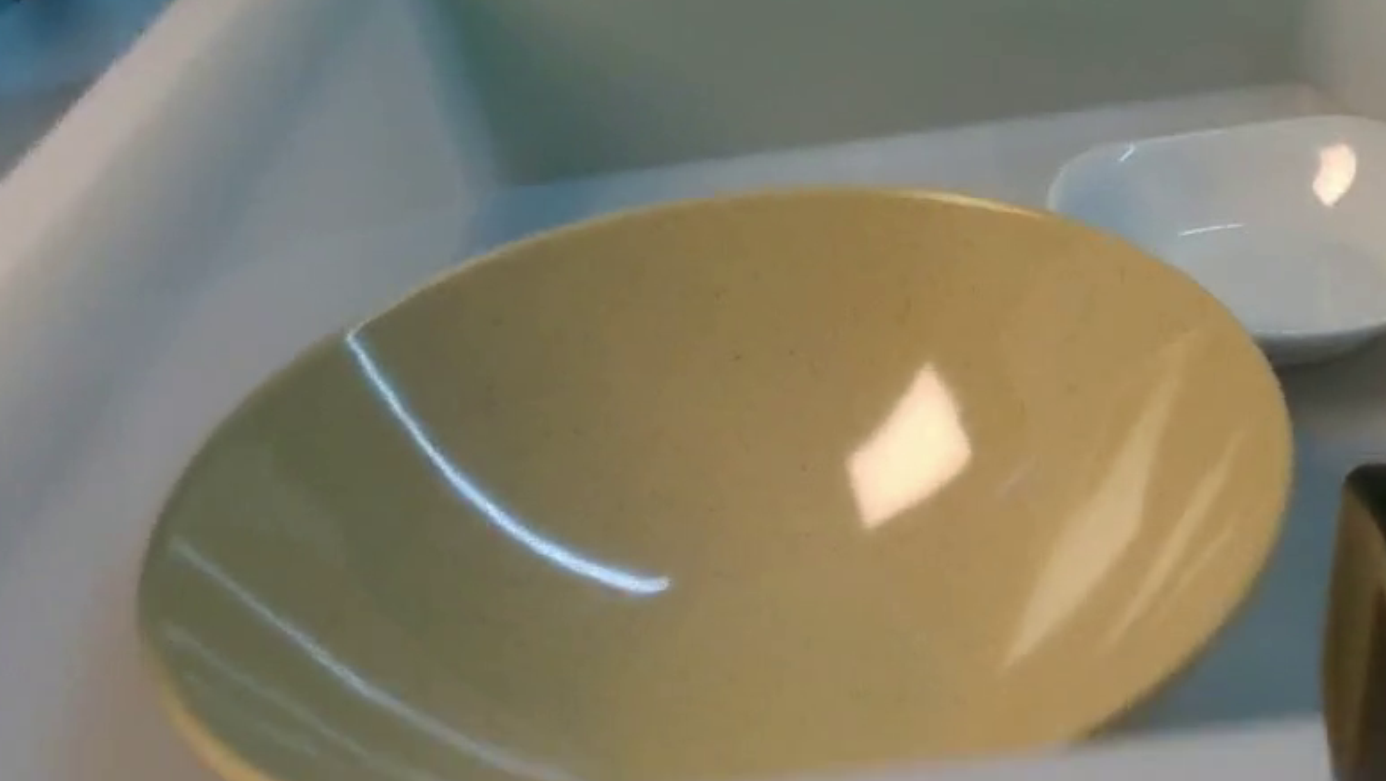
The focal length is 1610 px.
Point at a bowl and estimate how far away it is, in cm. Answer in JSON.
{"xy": [781, 487], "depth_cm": 41.7}
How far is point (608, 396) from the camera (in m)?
0.420
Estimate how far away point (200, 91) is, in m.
0.394
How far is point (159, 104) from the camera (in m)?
0.374
